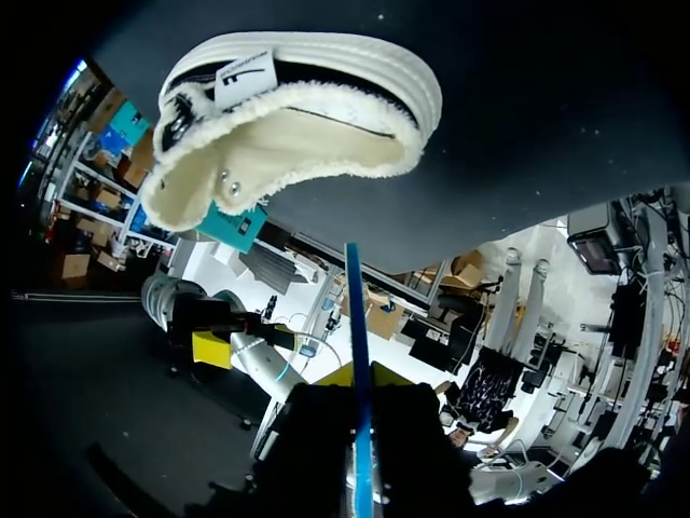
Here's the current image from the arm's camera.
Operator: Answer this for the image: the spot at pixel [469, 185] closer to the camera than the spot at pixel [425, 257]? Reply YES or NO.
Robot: YES
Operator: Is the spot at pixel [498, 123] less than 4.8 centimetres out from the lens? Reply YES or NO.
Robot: NO
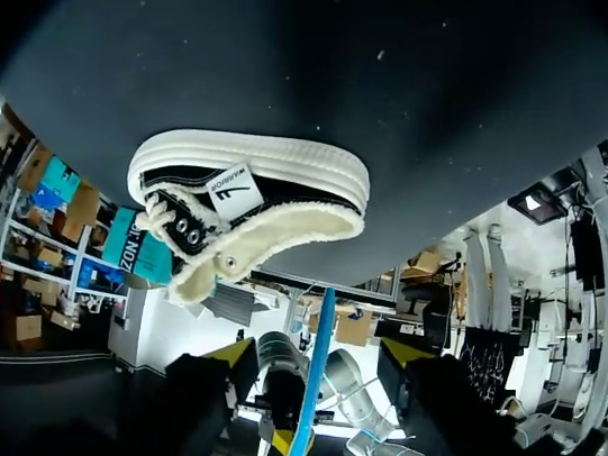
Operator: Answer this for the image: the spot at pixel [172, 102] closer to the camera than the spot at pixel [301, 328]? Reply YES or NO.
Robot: YES
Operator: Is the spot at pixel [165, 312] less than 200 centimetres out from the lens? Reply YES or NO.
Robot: NO
